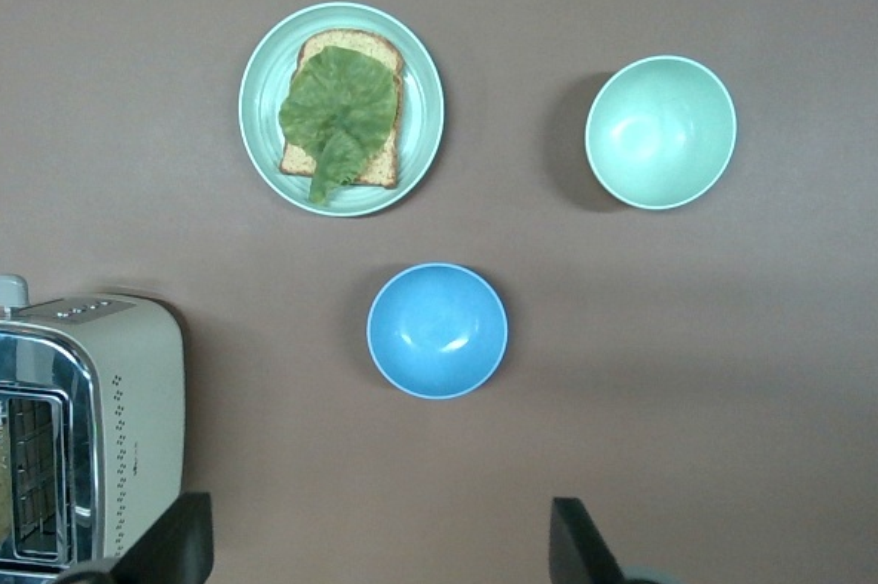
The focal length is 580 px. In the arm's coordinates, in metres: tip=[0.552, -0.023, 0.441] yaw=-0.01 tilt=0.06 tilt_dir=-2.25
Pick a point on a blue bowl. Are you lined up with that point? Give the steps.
Blue bowl: pixel (438, 316)
Spot straight below the gripper: (424, 314)
Offset right in the image: about 0.014 m
Offset up in the image: about -0.002 m
Image right, in the arm's axes = (cos(yaw), sin(yaw)) = (cos(-0.01), sin(-0.01)) = (1.000, -0.010)
Image up, in the arm's axes = (-sin(yaw), cos(yaw)) = (0.010, 1.000)
Move = offset right * image right + offset up * image up = 0.014 * (1.000, -0.010) + (-0.002) * (0.010, 1.000) = (0.014, -0.002) m
Goal = tip + move = (0.552, -0.023) + (0.014, -0.002) = (0.566, -0.025) m
Distance to move = sqrt(0.014^2 + (-0.002)^2) = 0.014 m
Lined up (within 0.02 m)? 0.014 < 0.02, so yes
